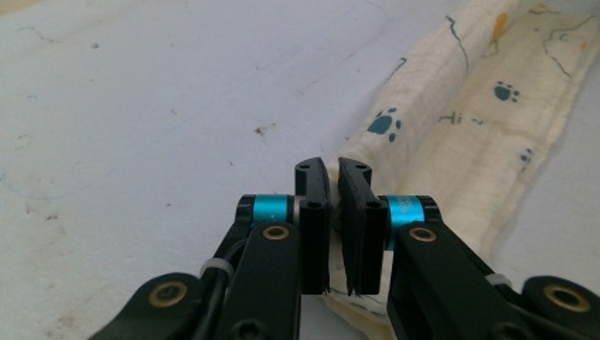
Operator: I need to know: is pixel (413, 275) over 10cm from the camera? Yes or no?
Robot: no
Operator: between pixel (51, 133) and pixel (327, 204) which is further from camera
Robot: Looks like pixel (51, 133).
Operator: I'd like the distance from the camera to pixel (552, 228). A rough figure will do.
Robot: I'd estimate 15cm.
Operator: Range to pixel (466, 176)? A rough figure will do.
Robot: It's 17cm away.
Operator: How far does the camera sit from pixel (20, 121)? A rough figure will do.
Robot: About 19cm.
